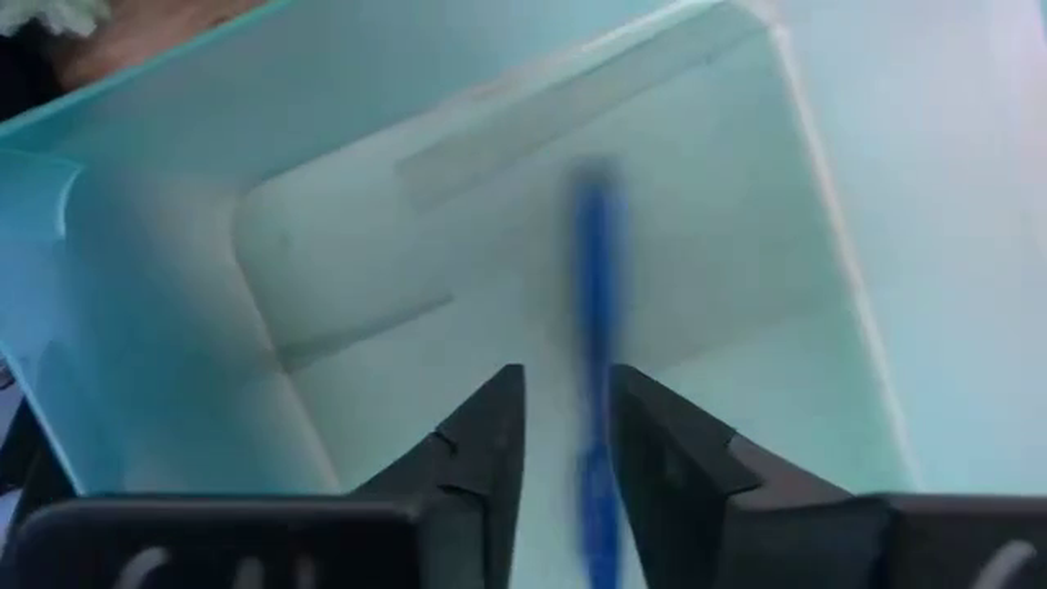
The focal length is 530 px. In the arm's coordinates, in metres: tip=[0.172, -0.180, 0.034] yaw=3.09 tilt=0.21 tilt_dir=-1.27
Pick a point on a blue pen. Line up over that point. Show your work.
Blue pen: at (597, 311)
Where the gripper would land: (574, 335)
Gap right in the picture ≈ 0.007 m
Gap up in the picture ≈ 0.007 m
Picture right, in the arm's axes = (cos(yaw), sin(yaw)) = (cos(3.09), sin(3.09)) = (-0.999, 0.052)
Picture up, in the arm's axes = (-sin(yaw), cos(yaw)) = (-0.052, -0.999)
Move = gap right × picture right + gap up × picture up = 0.007 × (-0.999, 0.052) + 0.007 × (-0.052, -0.999) = (-0.007, -0.007) m
Target = tip + move = (0.172, -0.180) + (-0.007, -0.007) = (0.165, -0.187) m
Length of the move = √((-0.007)² + (-0.007)²) = 0.010 m
Already lined up (within 0.02 m)? 0.010 < 0.02, so yes
